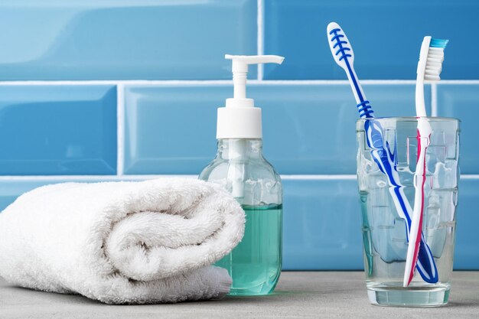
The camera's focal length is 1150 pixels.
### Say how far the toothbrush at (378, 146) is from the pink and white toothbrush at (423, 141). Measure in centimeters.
Just about 3.0 centimeters.

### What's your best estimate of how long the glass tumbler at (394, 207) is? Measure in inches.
It's 4.9 inches long.

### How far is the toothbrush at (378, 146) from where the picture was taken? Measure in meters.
The toothbrush at (378, 146) sits about 0.758 meters away.

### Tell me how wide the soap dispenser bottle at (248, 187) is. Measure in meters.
Something like 0.058 meters.

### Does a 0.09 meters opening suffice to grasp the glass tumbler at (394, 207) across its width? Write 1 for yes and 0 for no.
1

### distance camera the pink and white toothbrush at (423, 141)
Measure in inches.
Depth: 29.5 inches.

